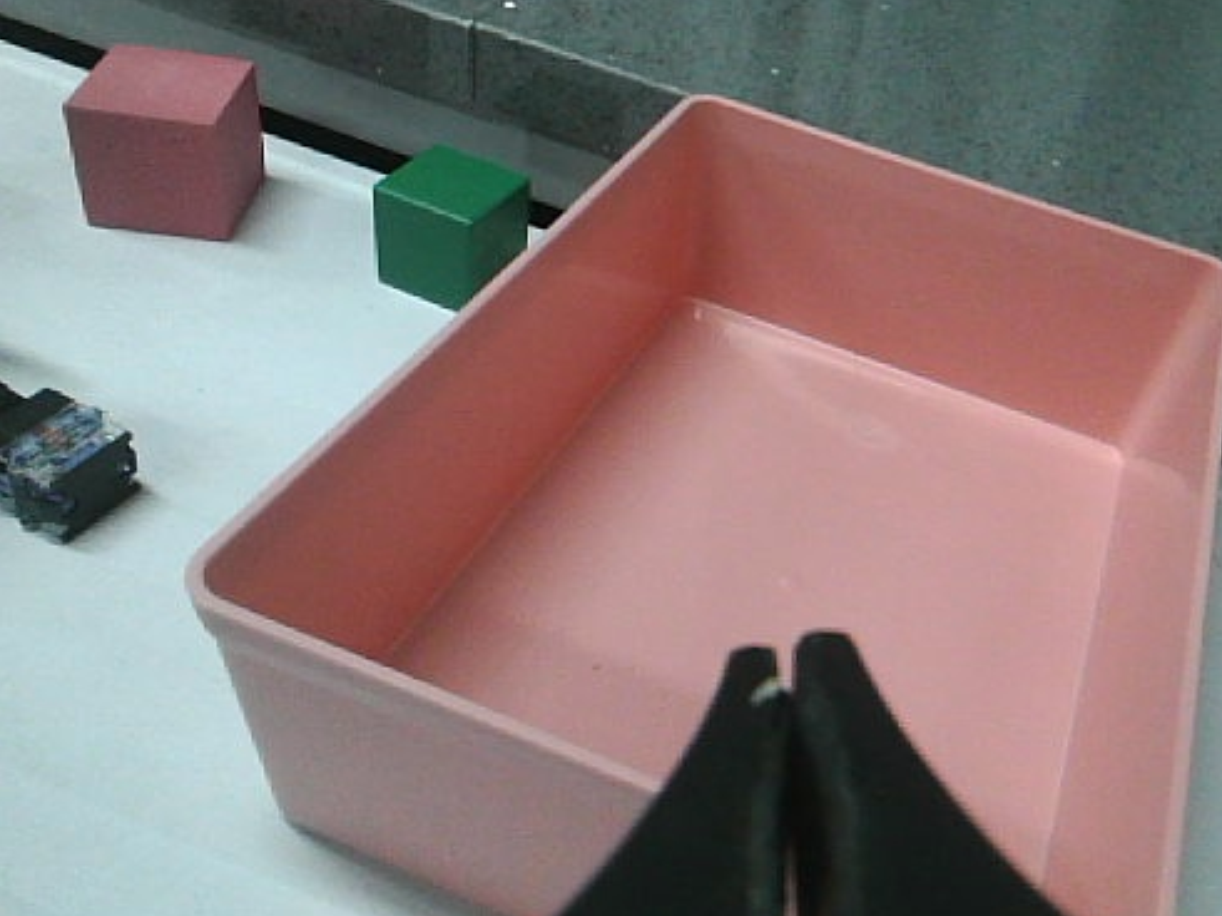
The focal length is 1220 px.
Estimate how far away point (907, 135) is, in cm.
54.8
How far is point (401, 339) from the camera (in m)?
0.52
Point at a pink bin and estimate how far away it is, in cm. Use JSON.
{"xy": [810, 379], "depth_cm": 54.7}
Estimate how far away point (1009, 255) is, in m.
0.51
